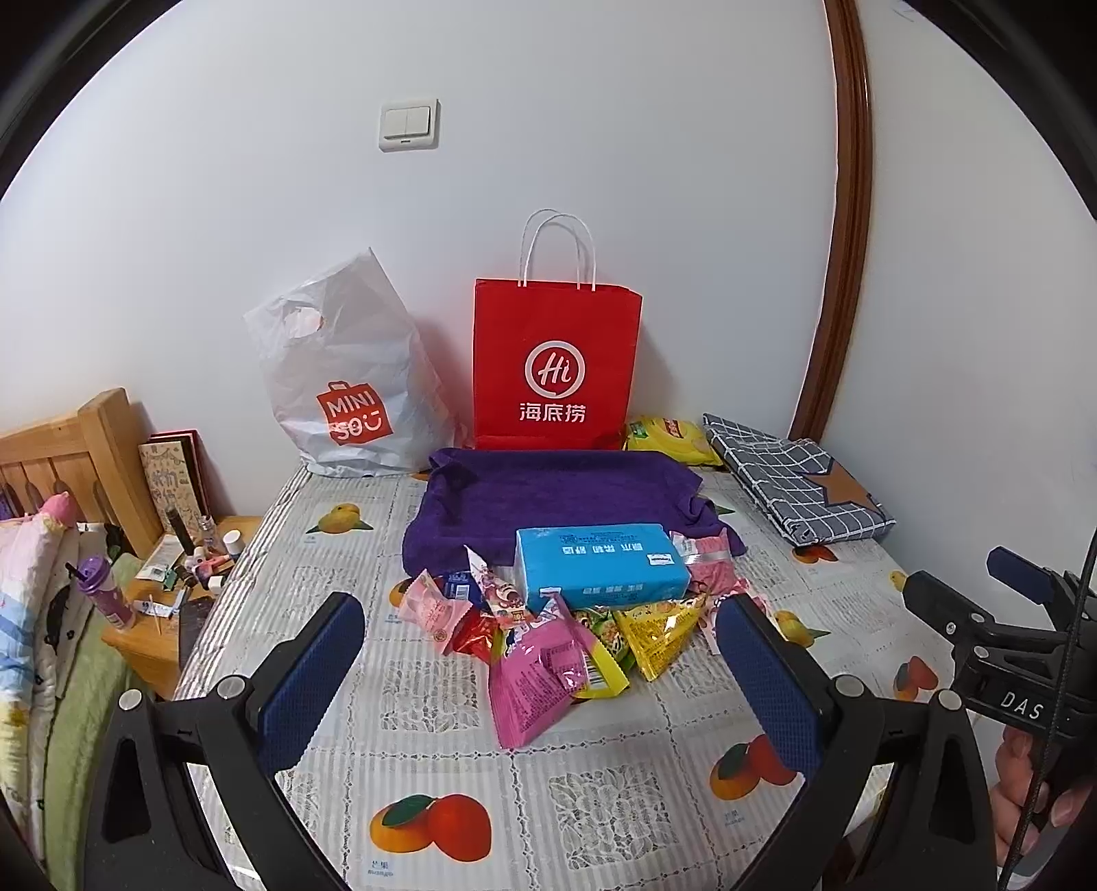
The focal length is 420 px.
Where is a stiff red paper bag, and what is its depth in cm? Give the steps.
Pixel: (554, 347)
Opposite edges: (473, 345), (635, 345)
Size in pixels = 635 − 473 = 162 px
True size ≈ 22.5 cm
Depth = focal length × true size / size in pixels = 420 × 22.5 / 162 = 58.3 cm
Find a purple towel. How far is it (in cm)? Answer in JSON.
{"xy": [481, 496], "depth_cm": 55.8}
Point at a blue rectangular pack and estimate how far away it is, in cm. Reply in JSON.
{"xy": [630, 564], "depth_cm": 37.5}
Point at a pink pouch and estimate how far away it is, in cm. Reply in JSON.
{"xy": [424, 604], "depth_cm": 35.0}
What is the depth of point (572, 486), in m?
0.593
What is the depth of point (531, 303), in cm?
52.5
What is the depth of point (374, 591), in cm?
39.7
